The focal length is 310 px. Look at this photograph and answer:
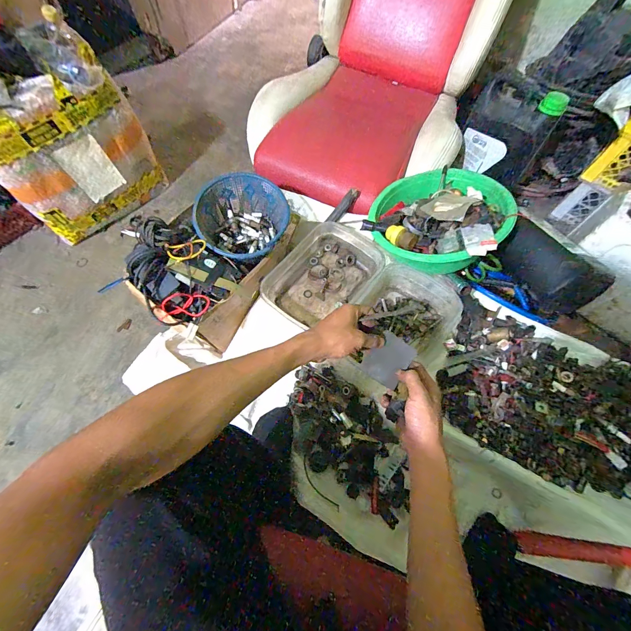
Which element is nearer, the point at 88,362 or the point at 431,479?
the point at 431,479

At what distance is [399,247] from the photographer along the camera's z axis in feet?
1.978

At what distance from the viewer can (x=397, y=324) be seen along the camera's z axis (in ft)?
2.100

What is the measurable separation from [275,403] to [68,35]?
37.95 inches

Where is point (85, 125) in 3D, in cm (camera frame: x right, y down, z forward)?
(-51.7, -42.6, 69.7)

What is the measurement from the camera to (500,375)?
592mm

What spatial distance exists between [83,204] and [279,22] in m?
1.193

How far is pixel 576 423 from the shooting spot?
1.883ft

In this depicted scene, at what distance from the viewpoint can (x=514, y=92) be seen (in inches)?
27.03

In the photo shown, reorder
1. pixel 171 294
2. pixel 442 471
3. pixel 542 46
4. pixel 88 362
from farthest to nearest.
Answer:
pixel 542 46
pixel 88 362
pixel 171 294
pixel 442 471

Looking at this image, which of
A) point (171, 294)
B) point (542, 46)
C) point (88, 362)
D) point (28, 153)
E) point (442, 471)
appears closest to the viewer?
point (442, 471)

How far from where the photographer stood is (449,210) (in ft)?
1.820

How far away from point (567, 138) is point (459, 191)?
1.383 feet

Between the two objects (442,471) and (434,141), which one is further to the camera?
(434,141)

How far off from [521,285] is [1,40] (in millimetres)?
1174

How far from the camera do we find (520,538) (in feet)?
2.118

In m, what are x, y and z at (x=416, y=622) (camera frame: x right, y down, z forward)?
(0.106, 0.323, 0.326)

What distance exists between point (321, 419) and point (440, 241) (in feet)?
1.458

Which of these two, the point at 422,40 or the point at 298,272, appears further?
the point at 422,40

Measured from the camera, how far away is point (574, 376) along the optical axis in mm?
609

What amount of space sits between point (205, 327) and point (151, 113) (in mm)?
1029

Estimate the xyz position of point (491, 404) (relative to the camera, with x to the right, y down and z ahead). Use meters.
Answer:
(0.323, 0.163, 0.572)

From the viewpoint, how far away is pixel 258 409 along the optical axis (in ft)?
2.327
